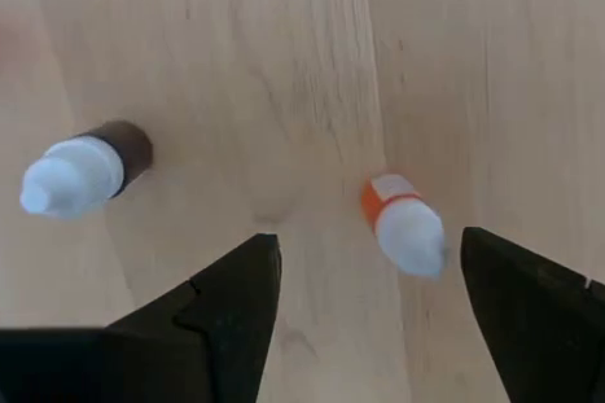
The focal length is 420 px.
In the gripper frame, where vertically is the small orange-bodied food coloring bottle near (406, 226) compared with the gripper's line of pointing? (in inches)
Up by 0.3 inches.

what sideways move puts the gripper in line with the small orange-bodied food coloring bottle near (406, 226)? (in inches)
Right by 0.3 inches.

